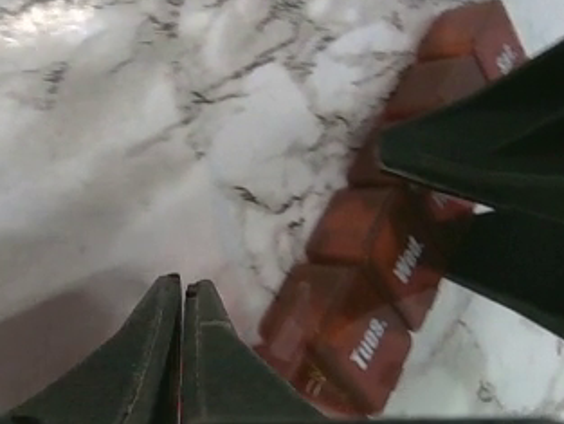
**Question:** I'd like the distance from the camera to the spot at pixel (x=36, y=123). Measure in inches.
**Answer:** 5.9 in

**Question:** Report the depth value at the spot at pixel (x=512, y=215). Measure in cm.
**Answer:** 22.8 cm

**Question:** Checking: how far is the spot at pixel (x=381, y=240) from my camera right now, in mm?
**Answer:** 200 mm

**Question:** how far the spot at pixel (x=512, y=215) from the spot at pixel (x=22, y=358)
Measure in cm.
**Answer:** 15.4 cm

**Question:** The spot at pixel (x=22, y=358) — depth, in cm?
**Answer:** 14.7 cm

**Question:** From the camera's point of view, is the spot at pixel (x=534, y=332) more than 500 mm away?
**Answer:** no

